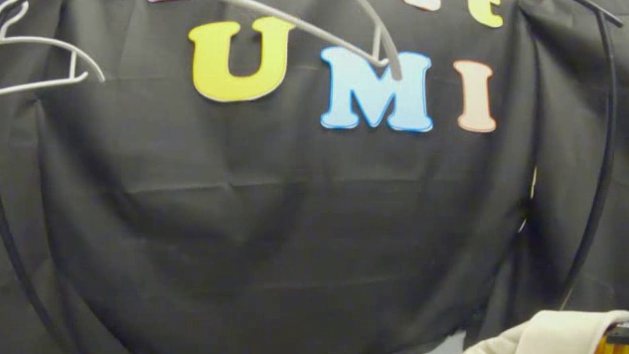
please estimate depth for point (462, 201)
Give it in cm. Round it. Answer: 98cm
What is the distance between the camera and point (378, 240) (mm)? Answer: 925mm
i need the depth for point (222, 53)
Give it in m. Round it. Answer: 0.83m
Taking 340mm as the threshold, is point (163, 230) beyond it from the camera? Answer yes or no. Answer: Yes
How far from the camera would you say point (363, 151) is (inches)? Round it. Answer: 34in
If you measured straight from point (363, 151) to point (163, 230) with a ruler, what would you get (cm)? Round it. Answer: 60cm
